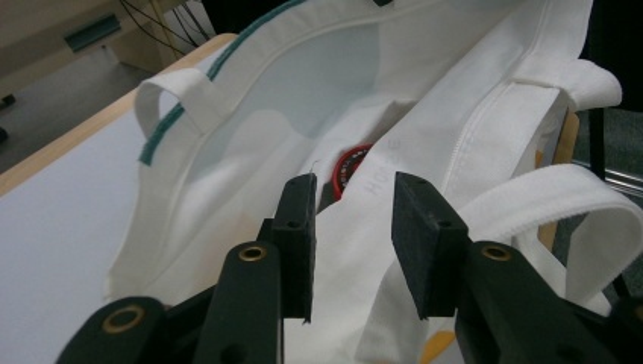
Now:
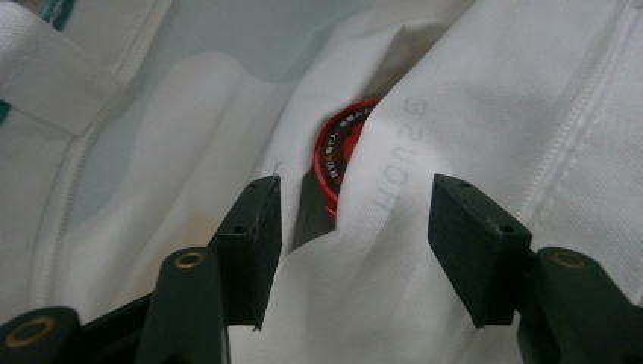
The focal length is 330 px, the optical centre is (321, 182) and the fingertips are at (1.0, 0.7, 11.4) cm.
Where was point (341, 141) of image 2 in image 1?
[352, 165]
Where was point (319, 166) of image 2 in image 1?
[336, 179]
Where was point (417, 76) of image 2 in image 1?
[396, 128]
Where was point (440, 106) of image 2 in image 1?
[407, 142]
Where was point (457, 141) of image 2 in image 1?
[416, 160]
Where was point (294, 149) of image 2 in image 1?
[323, 162]
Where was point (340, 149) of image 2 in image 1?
[351, 170]
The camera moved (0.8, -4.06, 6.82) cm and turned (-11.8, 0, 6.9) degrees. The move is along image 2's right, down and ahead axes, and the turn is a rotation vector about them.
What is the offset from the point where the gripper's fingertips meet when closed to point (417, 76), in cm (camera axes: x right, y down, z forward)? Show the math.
Same point in image 1: (396, 128)
Lens distortion: small
Without the rotation = (396, 128) rotated by (11.8, 0, -6.9) degrees = (389, 45)
Disparity in y = 45 - 76 = -31 px
Pixels from centre = 45 - 182 = -137 px
Depth = (focal length × move down - pixels from centre × move ahead) / disparity = (330 × (-4.06) - (-137) × 6.82) / (-31) = (-1339.8 - (-934.34)) / (-31) = -405.46 / (-31) = 13.1 cm
Right of the camera = (x - centre x) × depth / focal length = (417 - 321) × 13.1 / 330 = 3.8 cm
Down from the camera = (y - centre y) × depth / focal length = (76 - 182) × 13.1 / 330 = -4.2 cm
Offset = (right, down, depth) - fingertips = (3.8, -4.2, 13.1) - (1.0, 0.7, 11.4) = (2.8, -4.9, 1.7) cm
Is that point where the fingertips would close? no
